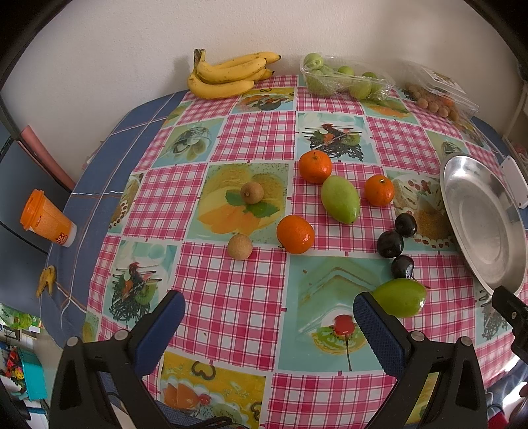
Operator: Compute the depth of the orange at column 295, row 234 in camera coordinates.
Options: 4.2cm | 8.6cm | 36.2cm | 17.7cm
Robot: 17.7cm
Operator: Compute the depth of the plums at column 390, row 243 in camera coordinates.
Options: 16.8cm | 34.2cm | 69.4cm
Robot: 16.8cm
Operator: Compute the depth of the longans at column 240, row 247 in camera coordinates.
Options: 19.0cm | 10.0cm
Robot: 19.0cm
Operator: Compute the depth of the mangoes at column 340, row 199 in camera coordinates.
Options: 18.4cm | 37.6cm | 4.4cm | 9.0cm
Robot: 18.4cm
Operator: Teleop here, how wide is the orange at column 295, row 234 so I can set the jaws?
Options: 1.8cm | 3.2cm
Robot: 3.2cm
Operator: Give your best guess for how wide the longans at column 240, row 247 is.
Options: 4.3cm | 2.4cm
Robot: 2.4cm
